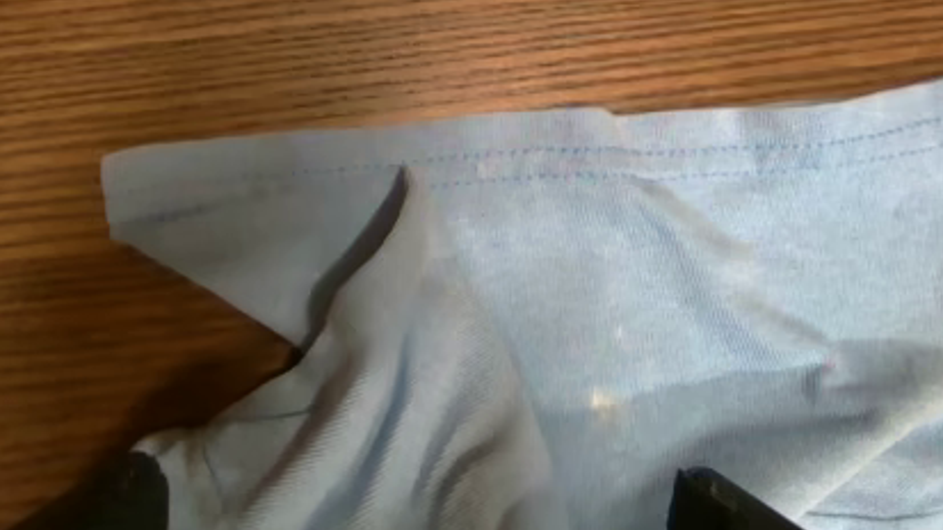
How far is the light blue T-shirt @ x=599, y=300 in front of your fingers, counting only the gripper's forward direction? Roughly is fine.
roughly 3 inches
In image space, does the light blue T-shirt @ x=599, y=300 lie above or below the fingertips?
above
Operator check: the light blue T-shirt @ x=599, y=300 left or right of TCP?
right
